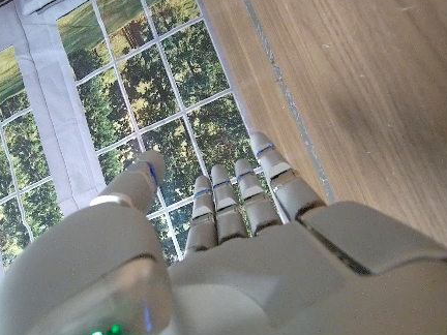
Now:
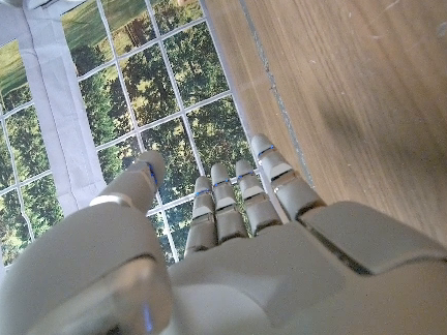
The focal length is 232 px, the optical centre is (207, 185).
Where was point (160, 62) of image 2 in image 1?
[159, 63]
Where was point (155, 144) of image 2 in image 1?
[156, 145]
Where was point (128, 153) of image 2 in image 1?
[129, 156]
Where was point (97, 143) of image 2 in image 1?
[98, 147]
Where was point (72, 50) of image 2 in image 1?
[70, 54]
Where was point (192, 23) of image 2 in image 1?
[190, 22]
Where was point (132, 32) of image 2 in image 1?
[130, 34]
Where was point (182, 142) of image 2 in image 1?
[184, 142]
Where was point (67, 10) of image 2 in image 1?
[63, 15]
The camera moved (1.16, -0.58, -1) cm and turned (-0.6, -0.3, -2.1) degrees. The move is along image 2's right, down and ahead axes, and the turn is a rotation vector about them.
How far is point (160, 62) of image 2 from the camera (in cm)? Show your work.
Same point in image 1: (159, 63)
Lens distortion: small, but non-square pixels can throw off triangulation
Estimated depth ≈ 62.5 cm
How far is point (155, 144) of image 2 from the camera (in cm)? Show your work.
Same point in image 1: (156, 145)
Lens distortion: small
Corrected for the turn = (156, 145) rotated by (0.6, 0.3, 2.1) degrees = (159, 141)
Disparity in x = 159 - 155 = 4 px, too small to triangulate
Estimated depth ≈ 61.4 cm
